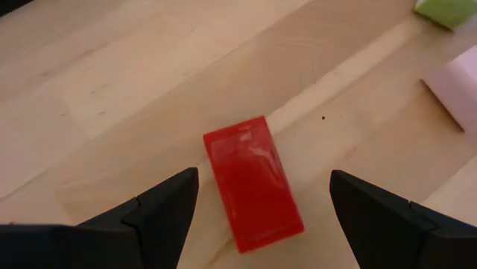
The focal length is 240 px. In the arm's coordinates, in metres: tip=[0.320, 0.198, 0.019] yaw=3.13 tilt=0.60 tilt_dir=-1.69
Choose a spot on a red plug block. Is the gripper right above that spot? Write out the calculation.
Red plug block: pixel (265, 221)
Going straight down, the gripper lands at: (260, 180)
Gap right in the picture ≈ 0.003 m
Gap up in the picture ≈ -0.019 m
Picture right, in the arm's axes = (cos(yaw), sin(yaw)) = (cos(3.13), sin(3.13)) = (-1.000, 0.012)
Picture up, in the arm's axes = (-sin(yaw), cos(yaw)) = (-0.012, -1.000)
Move = gap right · picture right + gap up · picture up = 0.003 · (-1.000, 0.012) + (-0.019) · (-0.012, -1.000) = (-0.003, 0.019) m
New position = tip + move = (0.320, 0.198) + (-0.003, 0.019) = (0.317, 0.217) m
Length of the move = √((-0.003)² + 0.019²) = 0.019 m
Lined up (within 0.02 m)? 0.019 < 0.02, so yes
